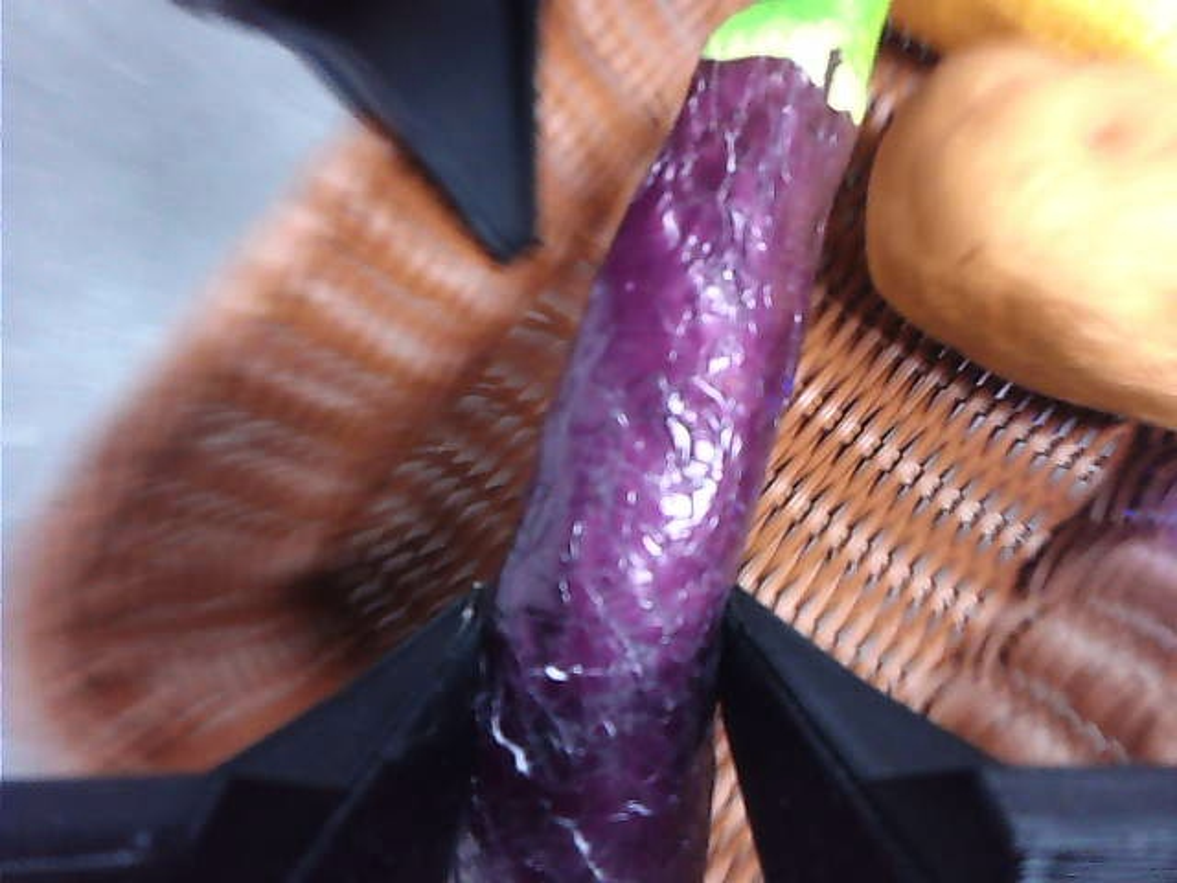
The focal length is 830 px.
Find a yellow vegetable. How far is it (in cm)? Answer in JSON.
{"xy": [1023, 194], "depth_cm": 16.0}
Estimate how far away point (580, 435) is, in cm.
10.4
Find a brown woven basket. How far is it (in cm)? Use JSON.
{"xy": [313, 477], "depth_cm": 20.2}
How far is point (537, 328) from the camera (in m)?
0.218
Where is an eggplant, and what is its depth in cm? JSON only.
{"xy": [594, 712], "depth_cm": 9.5}
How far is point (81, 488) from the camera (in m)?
0.163
